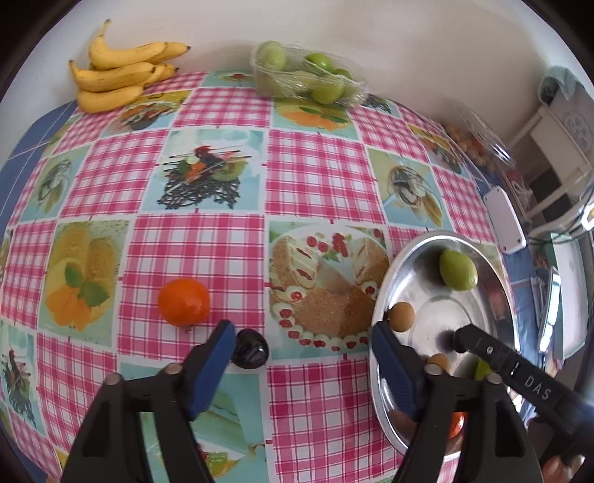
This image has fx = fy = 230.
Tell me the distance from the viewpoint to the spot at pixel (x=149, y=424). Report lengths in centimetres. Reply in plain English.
Close to 11.0 cm.

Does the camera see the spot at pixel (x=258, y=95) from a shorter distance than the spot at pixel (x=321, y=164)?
No

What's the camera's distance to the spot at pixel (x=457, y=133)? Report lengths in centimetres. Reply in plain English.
It's about 36.0 cm away.

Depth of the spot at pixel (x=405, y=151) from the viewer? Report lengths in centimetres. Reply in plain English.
28.2 cm from the camera.

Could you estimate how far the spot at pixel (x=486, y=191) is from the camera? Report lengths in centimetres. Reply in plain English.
I'd say 32.1 cm.

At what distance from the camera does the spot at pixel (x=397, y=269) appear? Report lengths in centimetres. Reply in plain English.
That's 16.6 cm.

